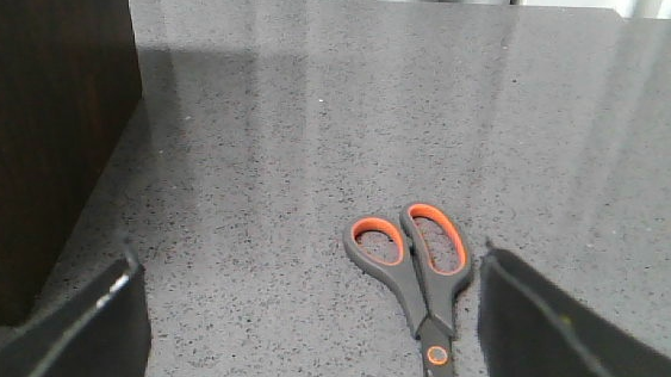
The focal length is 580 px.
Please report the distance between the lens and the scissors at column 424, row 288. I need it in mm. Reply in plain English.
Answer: In camera coordinates, the scissors at column 424, row 288 have a depth of 343mm.
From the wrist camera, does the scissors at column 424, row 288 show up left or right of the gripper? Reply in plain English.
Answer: To center on the scissors at column 424, row 288, the arm must translate right.
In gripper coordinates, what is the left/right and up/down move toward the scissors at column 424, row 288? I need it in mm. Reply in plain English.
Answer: Aligning the claw with the scissors at column 424, row 288 in gripper coordinates takes 67mm to the right and 133mm down.
